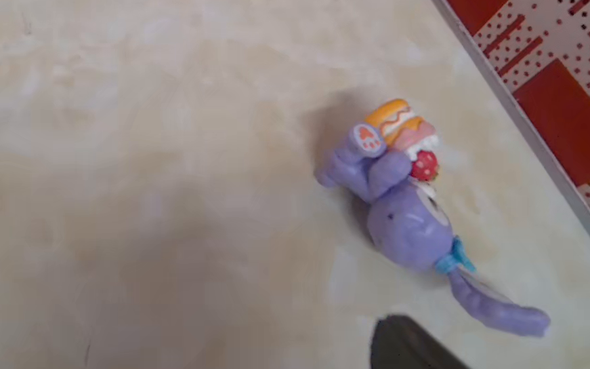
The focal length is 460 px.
Measured from the camera, the spot at x=341, y=43 is 0.27 meters away.
From where the picture was taken, the spot at x=298, y=127 is about 0.24 meters away.
Of the two, the spot at x=564, y=11 and the spot at x=343, y=182, the one nearest the camera is the spot at x=343, y=182.
In terms of distance to the camera, between the spot at x=560, y=315 and the spot at x=442, y=243 the larger belongs to the spot at x=560, y=315.
The distance from the camera to the spot at x=363, y=195 comes out to 0.21 meters.
